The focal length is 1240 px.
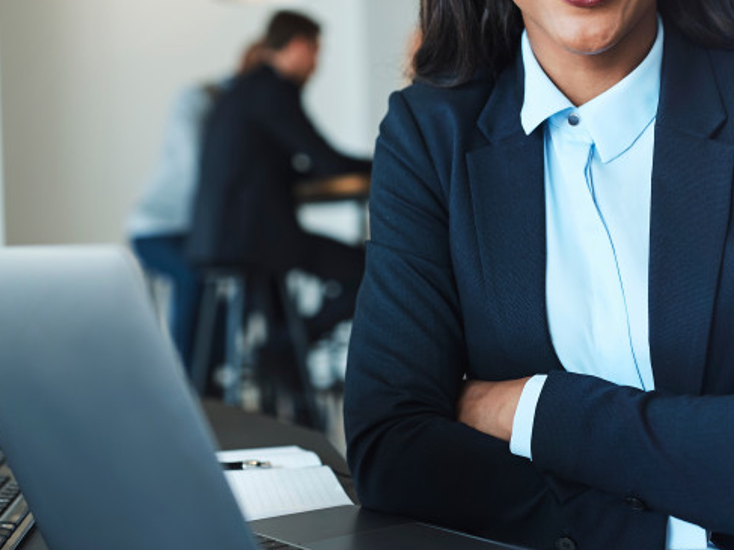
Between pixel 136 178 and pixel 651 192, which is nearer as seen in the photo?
pixel 651 192

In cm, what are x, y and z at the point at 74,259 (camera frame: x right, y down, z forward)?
(-16, -1, 68)

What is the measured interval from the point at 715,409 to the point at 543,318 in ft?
0.76

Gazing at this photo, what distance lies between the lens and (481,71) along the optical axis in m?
1.40

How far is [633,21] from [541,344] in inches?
13.6

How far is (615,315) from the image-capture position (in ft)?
4.06

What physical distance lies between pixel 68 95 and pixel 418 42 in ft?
18.7

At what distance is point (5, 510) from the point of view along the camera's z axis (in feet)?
3.63

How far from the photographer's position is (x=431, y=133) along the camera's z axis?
133 centimetres

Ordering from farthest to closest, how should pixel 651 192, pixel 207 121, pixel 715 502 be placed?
pixel 207 121 > pixel 651 192 > pixel 715 502

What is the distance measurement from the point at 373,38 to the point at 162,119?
136 cm

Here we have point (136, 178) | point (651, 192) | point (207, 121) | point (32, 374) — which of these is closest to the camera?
point (32, 374)

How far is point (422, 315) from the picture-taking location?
1.25 metres

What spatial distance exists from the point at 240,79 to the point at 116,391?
3.96 m

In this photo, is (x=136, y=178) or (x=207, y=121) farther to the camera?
(x=136, y=178)

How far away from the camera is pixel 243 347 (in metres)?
4.92

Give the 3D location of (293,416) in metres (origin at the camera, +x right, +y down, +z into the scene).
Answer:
(-0.30, 0.57, 5.05)

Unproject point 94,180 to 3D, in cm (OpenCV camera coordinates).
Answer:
(-151, -53, 692)

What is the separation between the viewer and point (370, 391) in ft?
3.97

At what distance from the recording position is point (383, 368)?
123cm

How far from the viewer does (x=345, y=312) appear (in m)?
5.06

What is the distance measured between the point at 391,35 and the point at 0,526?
6652 millimetres

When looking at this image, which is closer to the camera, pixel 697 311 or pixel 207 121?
pixel 697 311
